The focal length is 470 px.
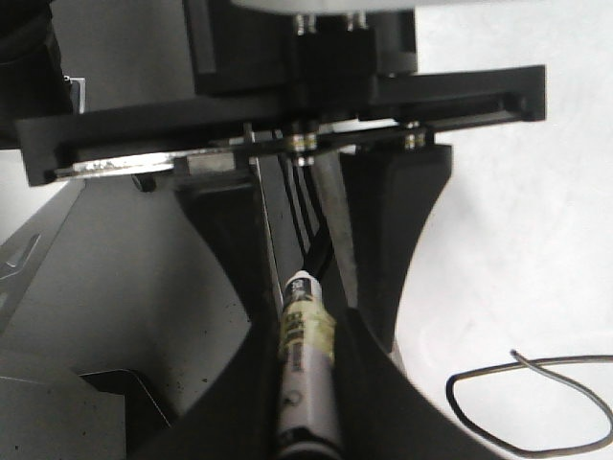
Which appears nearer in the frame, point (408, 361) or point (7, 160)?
point (408, 361)

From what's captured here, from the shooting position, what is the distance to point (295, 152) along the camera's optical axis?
0.433 feet

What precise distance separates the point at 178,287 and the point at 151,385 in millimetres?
260

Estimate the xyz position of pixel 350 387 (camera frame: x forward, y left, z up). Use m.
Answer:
(0.081, -0.007, -0.029)

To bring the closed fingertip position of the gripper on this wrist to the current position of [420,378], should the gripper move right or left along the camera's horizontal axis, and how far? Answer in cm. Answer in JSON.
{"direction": "right", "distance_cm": 5.5}

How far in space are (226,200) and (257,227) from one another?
12 mm

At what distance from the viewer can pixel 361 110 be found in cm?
13.3

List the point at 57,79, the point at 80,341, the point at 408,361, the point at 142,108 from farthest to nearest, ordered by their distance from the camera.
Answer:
the point at 80,341
the point at 57,79
the point at 408,361
the point at 142,108

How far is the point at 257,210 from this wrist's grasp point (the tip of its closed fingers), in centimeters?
4.1

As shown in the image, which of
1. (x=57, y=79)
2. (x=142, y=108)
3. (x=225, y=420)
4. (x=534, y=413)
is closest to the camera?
(x=225, y=420)

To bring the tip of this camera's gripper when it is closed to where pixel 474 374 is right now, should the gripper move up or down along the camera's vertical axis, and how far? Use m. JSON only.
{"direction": "down", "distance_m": 0.043}

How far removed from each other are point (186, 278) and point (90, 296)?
0.239 metres

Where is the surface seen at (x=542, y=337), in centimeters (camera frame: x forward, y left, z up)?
(21.8, -10.7, -5.4)

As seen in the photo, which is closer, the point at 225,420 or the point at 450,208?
the point at 225,420

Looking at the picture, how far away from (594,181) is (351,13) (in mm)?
172

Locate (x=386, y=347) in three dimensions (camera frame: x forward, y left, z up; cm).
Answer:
(17.2, -2.8, -4.6)

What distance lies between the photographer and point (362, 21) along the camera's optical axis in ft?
0.395

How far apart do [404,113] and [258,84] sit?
4.8 centimetres

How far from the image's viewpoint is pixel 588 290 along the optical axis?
0.215 meters

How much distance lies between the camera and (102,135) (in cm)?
12.1

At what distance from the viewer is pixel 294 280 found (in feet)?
0.428

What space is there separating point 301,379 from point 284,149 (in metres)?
0.066

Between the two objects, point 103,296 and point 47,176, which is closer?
point 47,176

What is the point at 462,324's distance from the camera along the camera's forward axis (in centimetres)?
23.9

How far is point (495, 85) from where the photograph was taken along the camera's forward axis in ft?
0.448

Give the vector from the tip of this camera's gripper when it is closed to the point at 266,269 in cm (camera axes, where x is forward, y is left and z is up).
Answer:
(2.6, 1.4, 1.7)

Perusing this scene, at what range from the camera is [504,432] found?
21.3 cm
